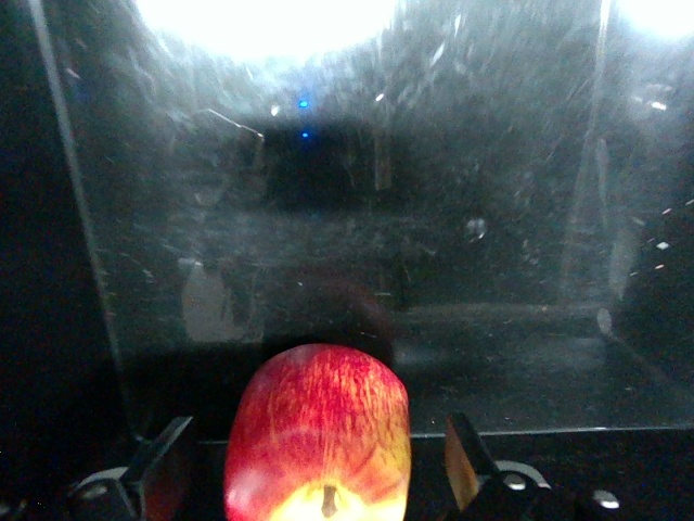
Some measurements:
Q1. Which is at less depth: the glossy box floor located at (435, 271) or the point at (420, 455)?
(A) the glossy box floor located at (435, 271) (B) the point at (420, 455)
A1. A

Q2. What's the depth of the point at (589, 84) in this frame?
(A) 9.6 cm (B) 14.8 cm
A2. B

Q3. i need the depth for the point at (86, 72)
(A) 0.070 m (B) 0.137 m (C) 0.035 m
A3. B

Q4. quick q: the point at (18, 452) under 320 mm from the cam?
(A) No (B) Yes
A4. B

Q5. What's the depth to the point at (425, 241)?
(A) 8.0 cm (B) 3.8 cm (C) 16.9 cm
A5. C

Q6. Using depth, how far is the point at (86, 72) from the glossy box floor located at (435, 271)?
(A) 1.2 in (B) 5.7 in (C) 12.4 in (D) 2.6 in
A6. B

